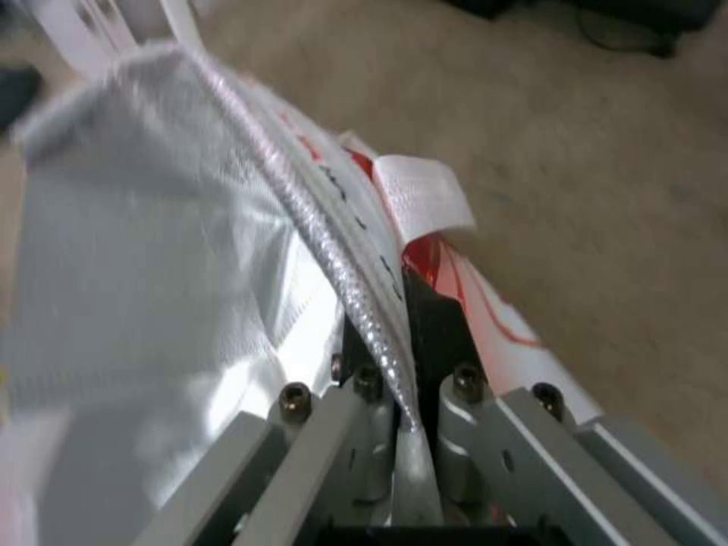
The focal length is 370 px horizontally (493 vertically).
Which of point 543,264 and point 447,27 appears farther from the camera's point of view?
point 447,27

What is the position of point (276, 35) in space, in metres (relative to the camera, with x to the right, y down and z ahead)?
(-0.267, -0.538, 1.093)

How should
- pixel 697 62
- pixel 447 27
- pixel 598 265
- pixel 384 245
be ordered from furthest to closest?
pixel 447 27
pixel 697 62
pixel 598 265
pixel 384 245

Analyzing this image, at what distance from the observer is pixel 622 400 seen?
0.457m

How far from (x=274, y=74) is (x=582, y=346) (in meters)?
0.878

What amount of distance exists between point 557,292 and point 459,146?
299 millimetres

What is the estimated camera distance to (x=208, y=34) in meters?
1.189

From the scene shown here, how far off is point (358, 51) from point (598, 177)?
61.7 cm

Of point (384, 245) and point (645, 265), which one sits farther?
point (645, 265)

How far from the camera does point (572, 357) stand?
0.493 meters

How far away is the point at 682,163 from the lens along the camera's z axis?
0.614 metres

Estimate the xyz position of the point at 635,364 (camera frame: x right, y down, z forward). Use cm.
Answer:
(35.0, 8.6, 47.4)

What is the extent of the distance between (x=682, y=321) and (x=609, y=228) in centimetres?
14.4

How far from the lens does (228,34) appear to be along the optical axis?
116.4 cm

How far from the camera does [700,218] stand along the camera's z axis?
56.2 cm

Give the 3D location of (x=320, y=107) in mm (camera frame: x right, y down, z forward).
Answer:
(-109, -304, 886)

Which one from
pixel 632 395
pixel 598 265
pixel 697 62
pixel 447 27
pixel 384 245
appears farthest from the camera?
pixel 447 27

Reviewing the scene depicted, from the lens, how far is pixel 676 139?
63.9cm

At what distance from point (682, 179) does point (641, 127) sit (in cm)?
10.8

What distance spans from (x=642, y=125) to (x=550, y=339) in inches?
15.73

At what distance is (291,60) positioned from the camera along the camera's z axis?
39.86 inches

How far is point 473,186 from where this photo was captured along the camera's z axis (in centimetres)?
67.4

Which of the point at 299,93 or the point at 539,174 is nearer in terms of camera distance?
the point at 539,174
